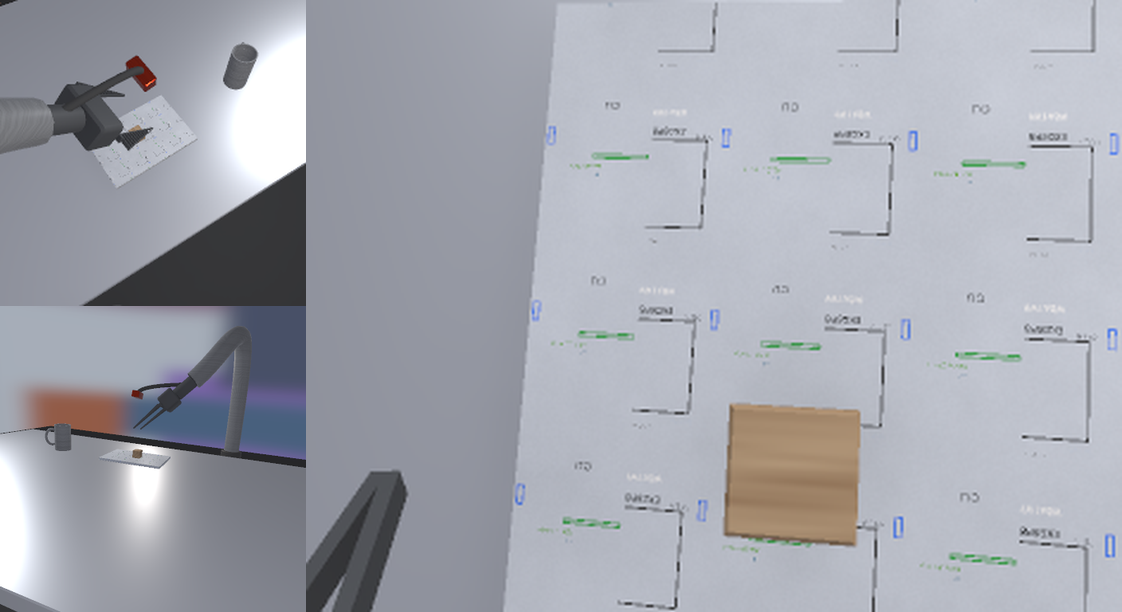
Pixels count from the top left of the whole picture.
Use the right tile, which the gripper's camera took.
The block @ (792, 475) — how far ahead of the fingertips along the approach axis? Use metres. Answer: about 0.051 m
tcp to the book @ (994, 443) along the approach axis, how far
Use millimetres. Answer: about 69 mm
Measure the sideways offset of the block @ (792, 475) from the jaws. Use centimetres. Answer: 1.1 cm to the right
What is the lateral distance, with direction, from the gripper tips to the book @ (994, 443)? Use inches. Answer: 2.5 in to the right
